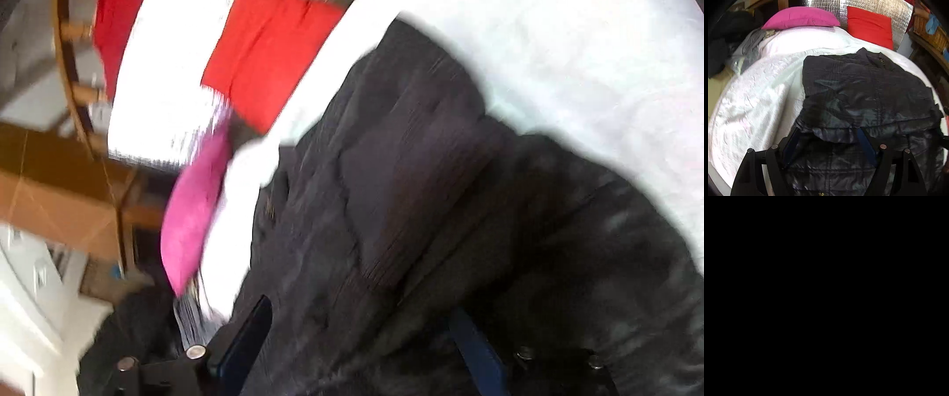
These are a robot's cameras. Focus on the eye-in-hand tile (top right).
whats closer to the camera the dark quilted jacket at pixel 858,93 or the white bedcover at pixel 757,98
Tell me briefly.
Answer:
The closer one is the dark quilted jacket.
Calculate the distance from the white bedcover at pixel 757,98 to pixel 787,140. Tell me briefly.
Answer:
7.6 inches
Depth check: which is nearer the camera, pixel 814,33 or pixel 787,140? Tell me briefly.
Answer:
Pixel 787,140 is closest.
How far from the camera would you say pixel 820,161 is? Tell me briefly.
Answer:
Maybe 4.8 inches.
